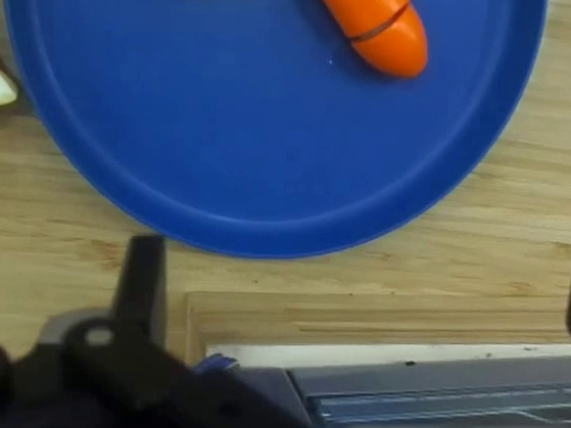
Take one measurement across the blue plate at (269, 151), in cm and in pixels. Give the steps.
Real span: about 24.2 cm
Opposite edges: (10, 30), (541, 30)
Span in pixels = 541 - 10 = 531 px
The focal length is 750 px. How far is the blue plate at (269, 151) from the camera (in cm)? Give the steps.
Distance = focal length * real span / span in pixels = 750 * 24.2 / 531 = 34.2 cm
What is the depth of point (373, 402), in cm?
27.9
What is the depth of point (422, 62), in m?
0.338
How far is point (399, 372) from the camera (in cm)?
30.2
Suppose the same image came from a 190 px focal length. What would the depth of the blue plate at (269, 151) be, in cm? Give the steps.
Distance = focal length * real span / span in pixels = 190 * 24.2 / 531 = 8.7 cm
